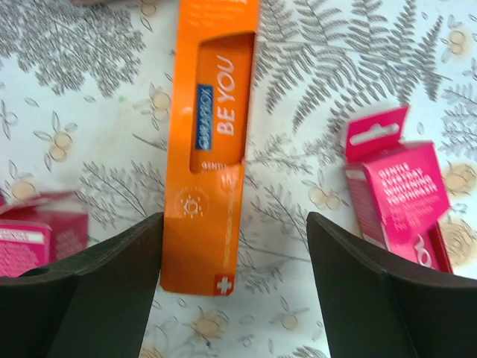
Which image half, left or right, should the arm drop a lid in so it shares a side with the pink carton @ (399, 198)?
Answer: Right.
Suppose a sheet of paper hides the photo's right half. Would most of the pink carton @ (399, 198) be hidden?
Answer: Yes.
